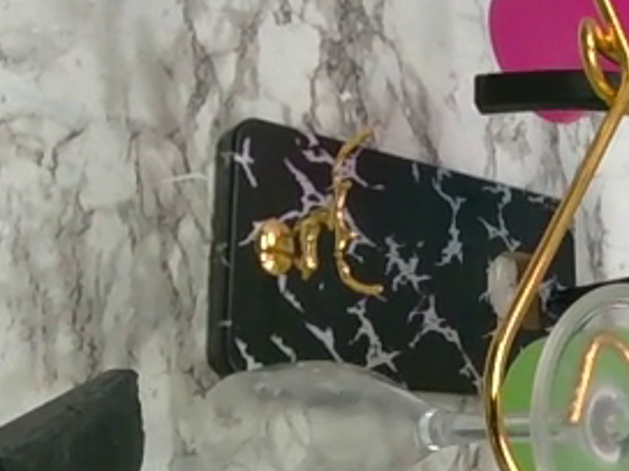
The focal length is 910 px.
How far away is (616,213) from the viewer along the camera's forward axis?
681 mm

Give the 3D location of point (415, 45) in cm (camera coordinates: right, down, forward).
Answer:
(6.7, -12.5, 59.9)

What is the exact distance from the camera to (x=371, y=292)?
516mm

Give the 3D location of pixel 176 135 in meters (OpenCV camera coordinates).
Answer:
(-0.070, -0.052, 0.494)

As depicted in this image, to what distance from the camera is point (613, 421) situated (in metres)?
0.22

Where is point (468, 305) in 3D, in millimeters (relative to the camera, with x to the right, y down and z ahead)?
(95, 43, 554)

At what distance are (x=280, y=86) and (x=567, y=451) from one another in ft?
1.19

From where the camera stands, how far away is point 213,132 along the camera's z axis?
19.92 inches

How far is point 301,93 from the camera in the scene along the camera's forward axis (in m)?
0.54

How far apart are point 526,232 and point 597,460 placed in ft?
1.28

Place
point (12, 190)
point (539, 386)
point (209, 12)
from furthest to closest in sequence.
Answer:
point (209, 12), point (12, 190), point (539, 386)

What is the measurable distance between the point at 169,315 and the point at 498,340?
28.5cm

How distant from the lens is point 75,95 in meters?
0.47

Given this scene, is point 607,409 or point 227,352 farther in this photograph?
point 227,352

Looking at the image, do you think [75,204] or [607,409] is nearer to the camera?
[607,409]

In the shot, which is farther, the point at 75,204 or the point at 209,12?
the point at 209,12

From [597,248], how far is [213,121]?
0.31 m

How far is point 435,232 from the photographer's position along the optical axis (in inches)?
21.69

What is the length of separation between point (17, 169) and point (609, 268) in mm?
423

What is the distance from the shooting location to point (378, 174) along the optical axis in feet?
1.76

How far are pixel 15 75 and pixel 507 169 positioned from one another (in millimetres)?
322

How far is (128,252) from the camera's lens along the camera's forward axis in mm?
467

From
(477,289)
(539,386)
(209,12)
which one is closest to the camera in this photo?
(539,386)
